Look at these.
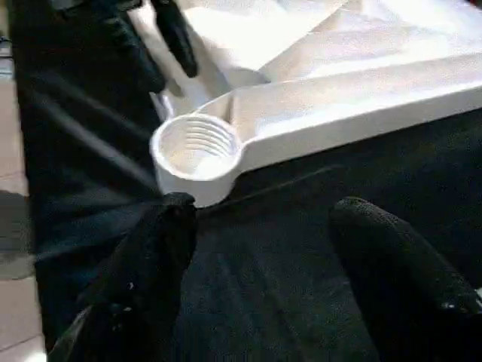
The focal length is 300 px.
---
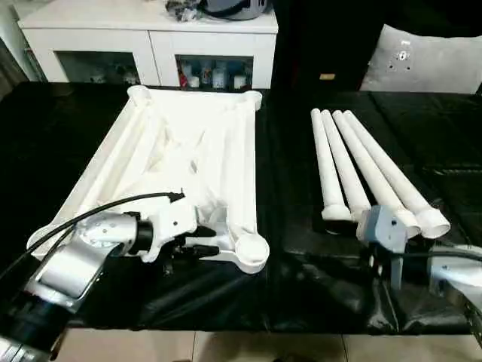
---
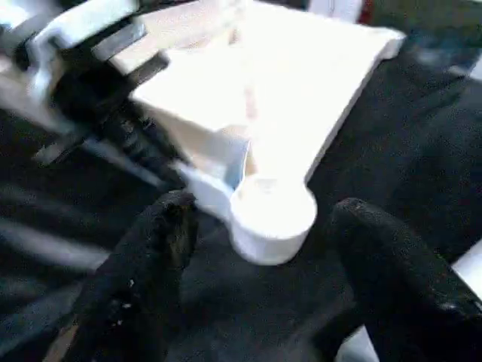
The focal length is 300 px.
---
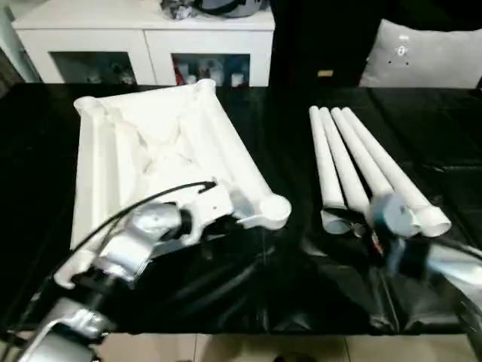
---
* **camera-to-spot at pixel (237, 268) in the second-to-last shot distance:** 206mm
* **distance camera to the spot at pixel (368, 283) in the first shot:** 81mm
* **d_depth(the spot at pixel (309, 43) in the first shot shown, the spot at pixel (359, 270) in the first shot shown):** 256mm
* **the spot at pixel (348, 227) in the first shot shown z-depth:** 89mm
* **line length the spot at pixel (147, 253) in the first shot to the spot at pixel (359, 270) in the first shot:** 58mm
